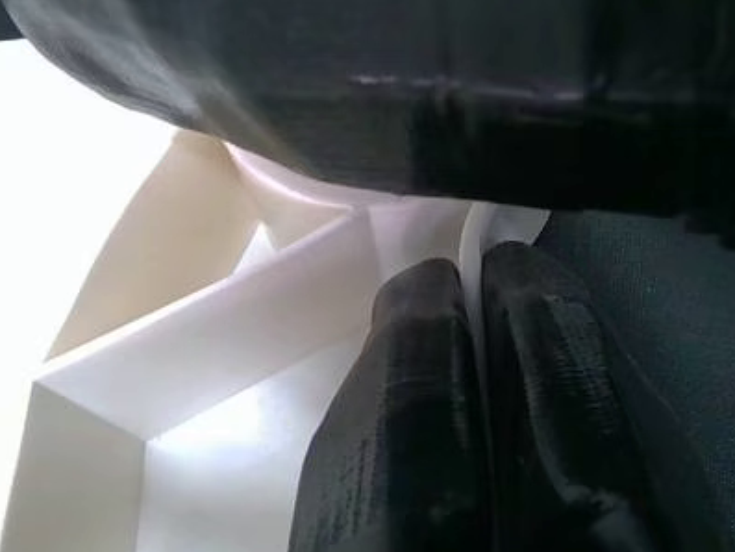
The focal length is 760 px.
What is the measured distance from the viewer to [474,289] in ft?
0.292

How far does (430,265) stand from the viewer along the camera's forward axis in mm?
85

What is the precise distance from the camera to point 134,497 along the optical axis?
159mm

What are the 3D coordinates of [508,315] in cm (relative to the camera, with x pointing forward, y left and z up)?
(7.4, -1.4, -0.4)

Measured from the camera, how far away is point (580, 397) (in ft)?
0.206

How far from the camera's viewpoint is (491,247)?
0.304 ft

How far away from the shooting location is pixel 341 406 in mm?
68

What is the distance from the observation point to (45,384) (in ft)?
0.436

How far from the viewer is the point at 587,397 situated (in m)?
0.063

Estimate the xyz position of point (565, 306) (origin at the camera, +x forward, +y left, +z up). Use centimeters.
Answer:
(7.2, -1.9, -0.3)

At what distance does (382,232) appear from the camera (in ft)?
0.356

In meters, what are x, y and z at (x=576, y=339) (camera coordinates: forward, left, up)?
(0.068, -0.019, -0.006)
